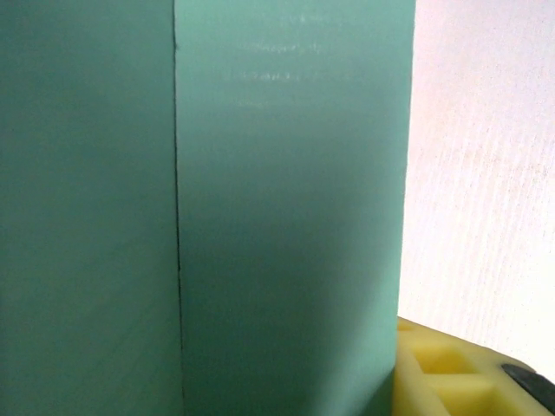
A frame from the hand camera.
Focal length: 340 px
Operator: please estimate depth for the spot at (301, 181)
Use meters. Reply in plain English.
Robot: Looking through the camera, the spot at (301, 181) is about 0.060 m away.
Operator: Find the depth of the spot at (368, 213). Use meters. Reply in plain English.
Robot: The spot at (368, 213) has a depth from the camera of 0.061 m.
Operator: Which sits in front relative to the camera, the spot at (354, 324) or the spot at (454, 199)? Reply in plain English.
Robot: Out of the spot at (354, 324) and the spot at (454, 199), closest to the camera is the spot at (354, 324).
